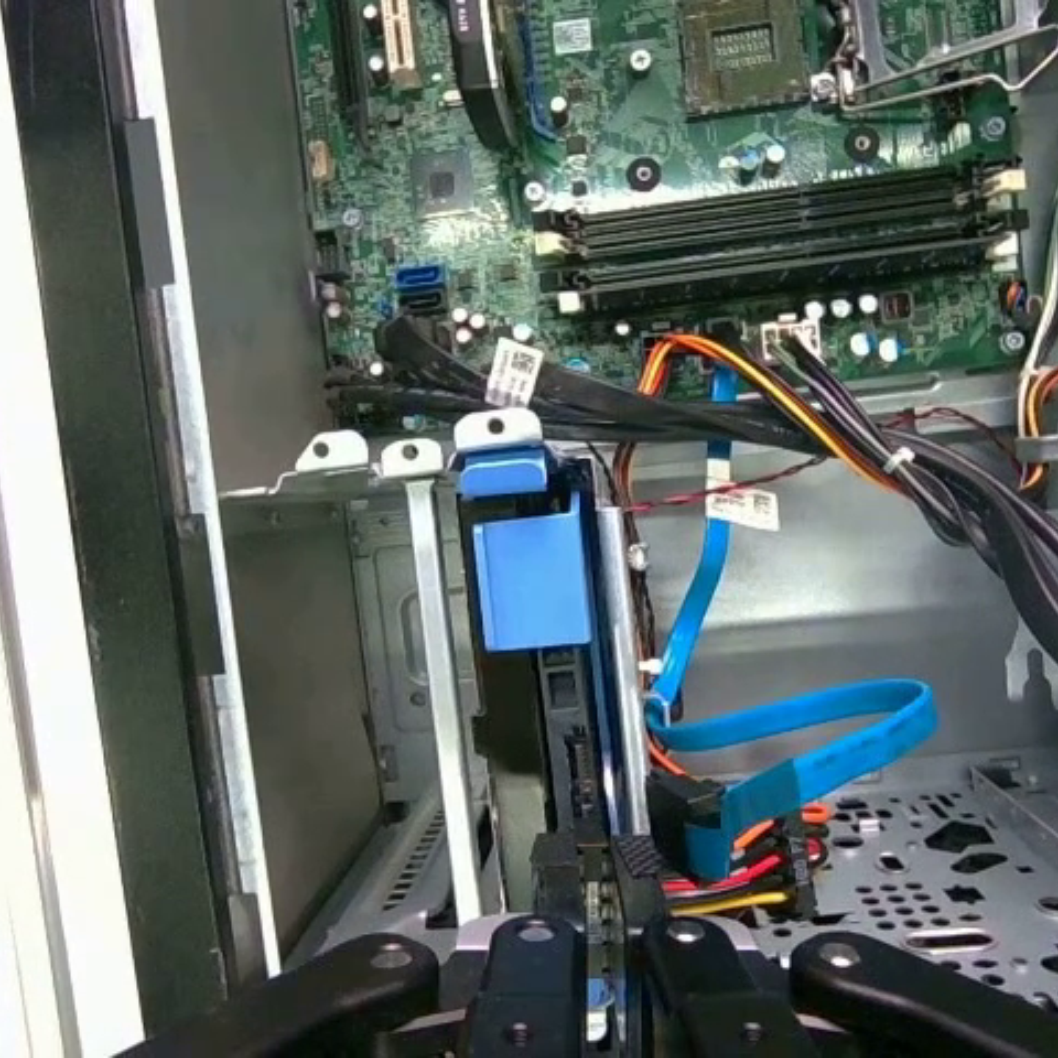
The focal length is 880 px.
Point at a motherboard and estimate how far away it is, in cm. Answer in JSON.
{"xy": [576, 177], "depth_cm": 30.9}
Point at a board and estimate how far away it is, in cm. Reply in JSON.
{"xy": [408, 192], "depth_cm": 31.4}
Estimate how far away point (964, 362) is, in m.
0.301
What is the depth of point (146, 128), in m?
0.167
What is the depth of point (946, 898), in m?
0.241
